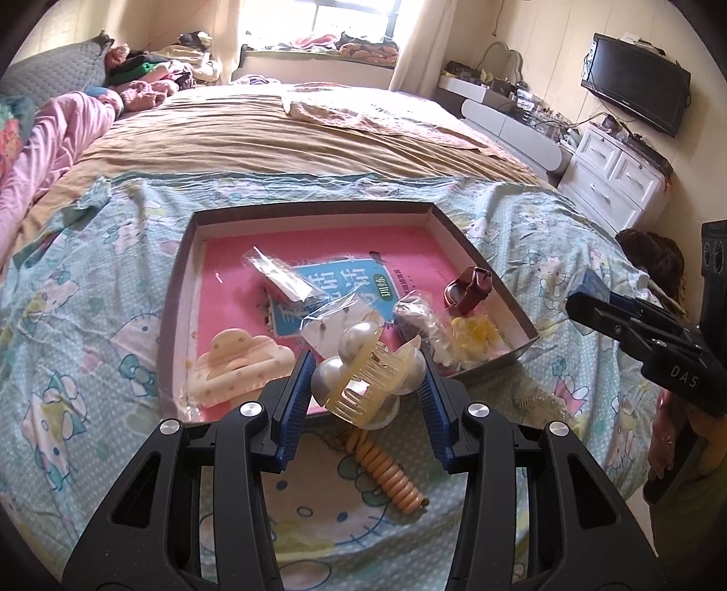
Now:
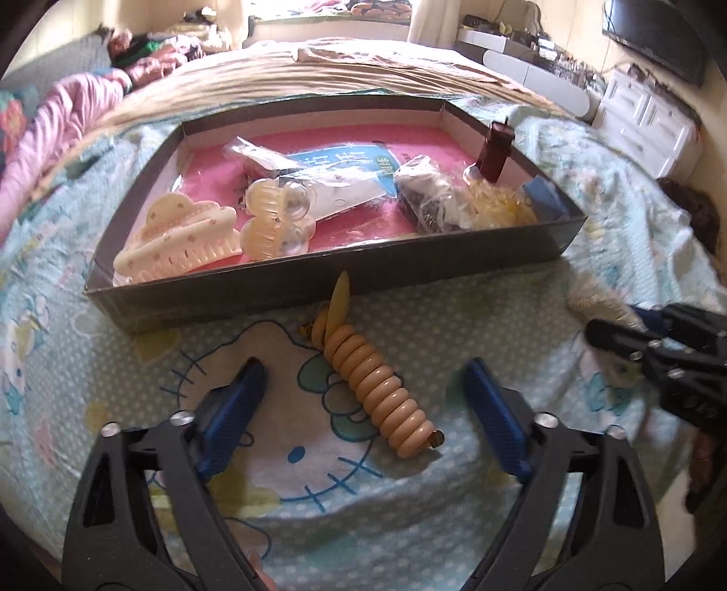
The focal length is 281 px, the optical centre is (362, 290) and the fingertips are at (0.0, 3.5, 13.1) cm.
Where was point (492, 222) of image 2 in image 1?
[466, 358]
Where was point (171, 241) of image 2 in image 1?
[243, 376]
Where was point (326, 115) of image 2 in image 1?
[327, 218]
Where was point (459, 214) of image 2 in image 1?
[443, 354]
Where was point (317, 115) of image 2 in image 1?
[319, 218]
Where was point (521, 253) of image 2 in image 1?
[485, 370]
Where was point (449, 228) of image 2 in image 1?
[435, 366]
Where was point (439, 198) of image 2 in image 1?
[430, 341]
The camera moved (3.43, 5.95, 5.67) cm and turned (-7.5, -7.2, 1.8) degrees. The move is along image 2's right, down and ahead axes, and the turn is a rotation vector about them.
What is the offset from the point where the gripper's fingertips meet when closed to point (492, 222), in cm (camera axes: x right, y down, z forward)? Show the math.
Match in image 1: (466, 358)
Lens distortion: too large to triangulate
Depth by eye ≈ 13.6 cm
Right of the camera ≈ 7.0 cm
Down from the camera ≈ -3.6 cm
From the fingertips = (right, down, depth) - fingertips = (7.0, -3.6, 13.6) - (0.0, 3.5, 13.1) = (7.0, -7.1, 0.5) cm
Would closing now pinch that exact spot? no
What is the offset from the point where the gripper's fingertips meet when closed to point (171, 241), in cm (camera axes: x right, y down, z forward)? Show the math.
Match in image 1: (243, 376)
Lens distortion: too large to triangulate
Depth by eye ≈ 11.5 cm
Right of the camera ≈ -9.6 cm
Down from the camera ≈ -2.4 cm
From the fingertips = (right, down, depth) - fingertips = (-9.6, -2.4, 11.5) - (0.0, 3.5, 13.1) = (-9.6, -5.9, -1.6) cm
Would closing now pinch that exact spot? no
